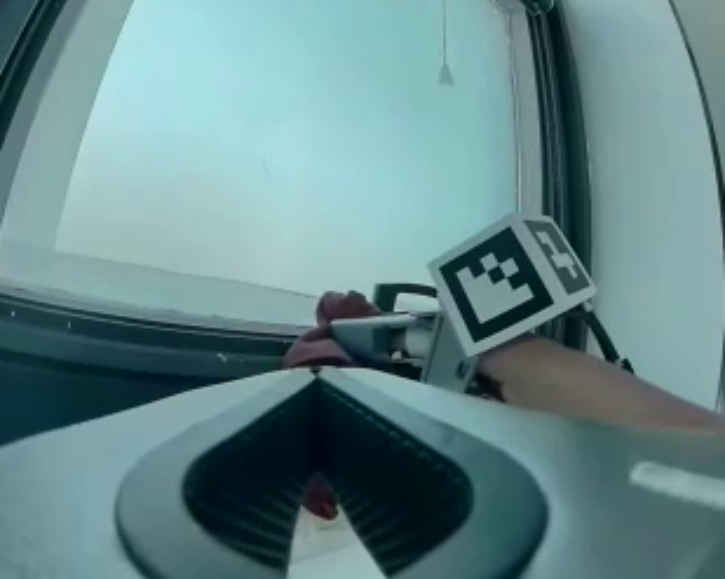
Checking: how far is the cloth located at (x=331, y=310) from my camera right now (centimetres)? -> 31.8
Estimate depth: pixel (x=120, y=465). In centimetres, please. -> 6.1
Taking 31 cm as the threshold, is pixel (x=500, y=200) beyond it from the camera? Answer yes or no. -> Yes
How far into the scene is pixel (x=423, y=359), counting from the camera (centimetres)? -> 25.5
In this picture, how far from the camera is pixel (x=195, y=151) (centimetres)? -> 28.6
